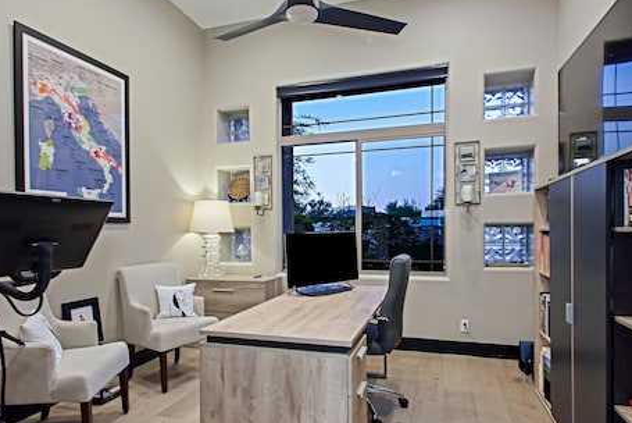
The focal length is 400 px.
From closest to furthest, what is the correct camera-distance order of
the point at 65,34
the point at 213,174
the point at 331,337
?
the point at 331,337 < the point at 65,34 < the point at 213,174

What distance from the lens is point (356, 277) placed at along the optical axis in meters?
3.33

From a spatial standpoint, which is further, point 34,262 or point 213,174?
point 213,174

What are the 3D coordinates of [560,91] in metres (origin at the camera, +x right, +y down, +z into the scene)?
(1.86, -0.91, 3.11)

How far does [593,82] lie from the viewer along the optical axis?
2.37 m

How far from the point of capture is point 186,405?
9.29ft

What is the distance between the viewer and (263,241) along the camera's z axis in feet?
15.0

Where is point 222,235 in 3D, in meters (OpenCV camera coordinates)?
(-1.14, 0.30, 4.79)

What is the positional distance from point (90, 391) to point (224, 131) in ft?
11.2

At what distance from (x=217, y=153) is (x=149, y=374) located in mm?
2520

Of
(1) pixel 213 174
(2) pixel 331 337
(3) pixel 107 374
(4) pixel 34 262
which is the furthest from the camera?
(1) pixel 213 174

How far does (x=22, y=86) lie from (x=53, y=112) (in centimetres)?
27

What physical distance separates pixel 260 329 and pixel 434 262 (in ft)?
8.75

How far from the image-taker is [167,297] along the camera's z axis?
3.55 meters

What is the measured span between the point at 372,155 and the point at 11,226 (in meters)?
3.61

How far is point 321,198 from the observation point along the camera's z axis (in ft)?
15.2

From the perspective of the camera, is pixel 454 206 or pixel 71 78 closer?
pixel 71 78

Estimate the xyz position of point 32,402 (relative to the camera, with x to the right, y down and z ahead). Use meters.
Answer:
(-1.58, 1.07, 2.14)

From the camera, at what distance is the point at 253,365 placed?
1.84 metres

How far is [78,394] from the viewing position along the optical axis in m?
2.15

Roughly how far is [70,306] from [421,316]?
3121mm

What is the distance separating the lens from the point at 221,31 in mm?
4753
